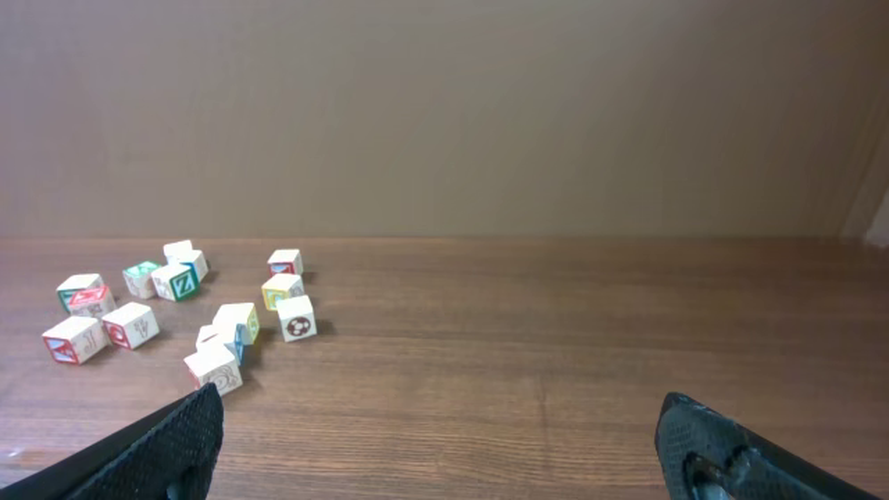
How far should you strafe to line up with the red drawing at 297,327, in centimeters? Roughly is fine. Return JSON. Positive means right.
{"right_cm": -14}

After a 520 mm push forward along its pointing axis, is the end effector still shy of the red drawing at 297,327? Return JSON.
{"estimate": false}

